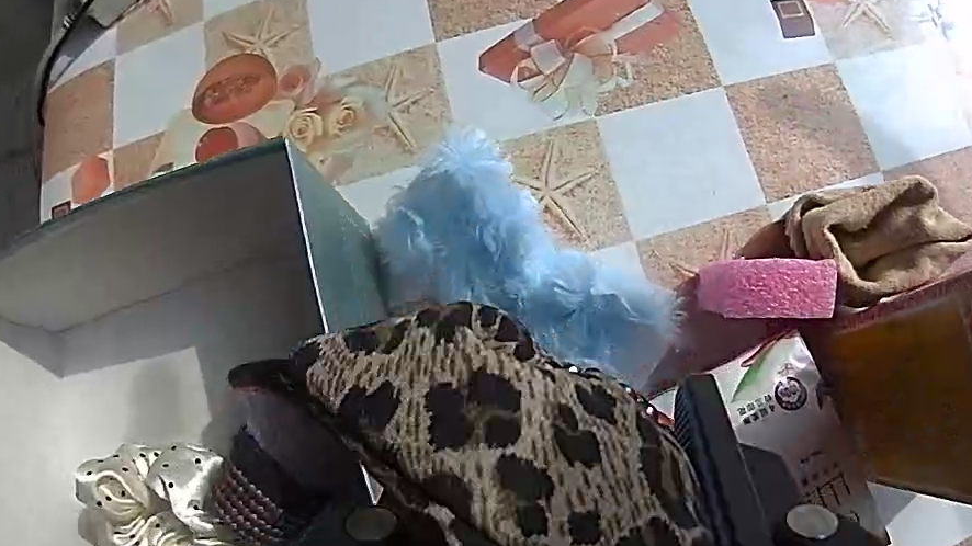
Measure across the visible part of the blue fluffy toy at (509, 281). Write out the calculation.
Actual size ≈ 11.7 cm
Opposite edges: (402, 190), (629, 383)
Size in the image = √((629 − 402)² + (383 − 190)²) = 298 px
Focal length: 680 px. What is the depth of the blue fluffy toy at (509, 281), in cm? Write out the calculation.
Distance = focal length × actual size ÷ size in the image = 680 × 11.7 ÷ 298 = 26.7 cm
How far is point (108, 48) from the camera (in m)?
0.33
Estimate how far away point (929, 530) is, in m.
0.27
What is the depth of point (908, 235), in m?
0.24
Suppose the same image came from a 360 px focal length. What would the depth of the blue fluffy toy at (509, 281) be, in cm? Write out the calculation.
Distance = focal length × actual size ÷ size in the image = 360 × 11.7 ÷ 298 = 14.1 cm
